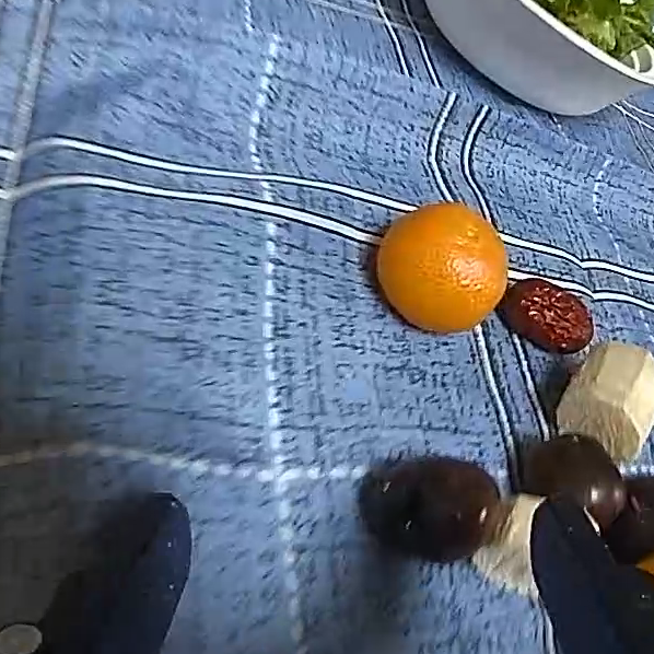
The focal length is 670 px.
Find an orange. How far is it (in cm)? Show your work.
Position in the image: (440, 257)
Edges: (409, 212), (476, 324)
Span in pixels = √((476 - 409)² + (324 - 212)²) = 131 px
Physical span ≈ 3.5 cm
Depth = focal length · physical span / span in pixels = 670 · 3.5 / 131 = 17.9 cm
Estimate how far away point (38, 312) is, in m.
0.136
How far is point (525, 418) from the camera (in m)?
0.191
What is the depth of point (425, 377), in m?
0.182
